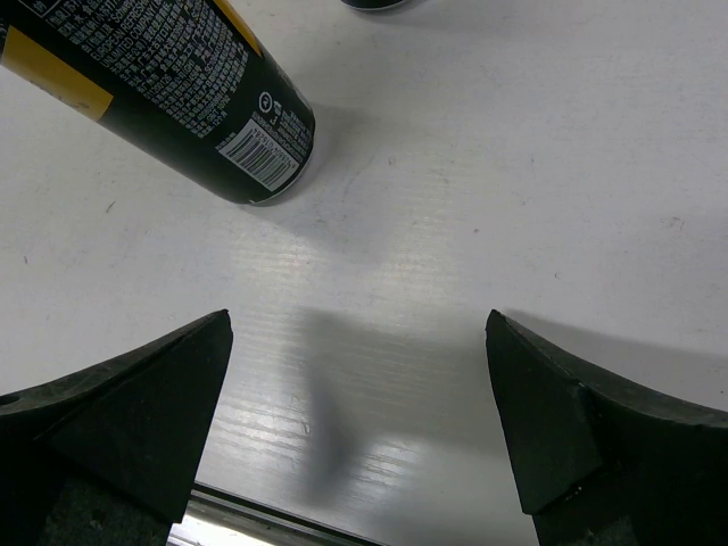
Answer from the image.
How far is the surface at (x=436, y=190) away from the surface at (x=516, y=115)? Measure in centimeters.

4.1 centimeters

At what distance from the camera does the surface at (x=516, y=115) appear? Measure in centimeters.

16.8 centimeters

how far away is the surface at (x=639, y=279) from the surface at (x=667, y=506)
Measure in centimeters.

9.8 centimeters

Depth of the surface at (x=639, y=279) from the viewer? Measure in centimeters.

14.2 centimeters

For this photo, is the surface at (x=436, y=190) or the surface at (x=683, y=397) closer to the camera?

The surface at (x=683, y=397)

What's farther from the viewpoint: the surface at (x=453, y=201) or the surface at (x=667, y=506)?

The surface at (x=453, y=201)

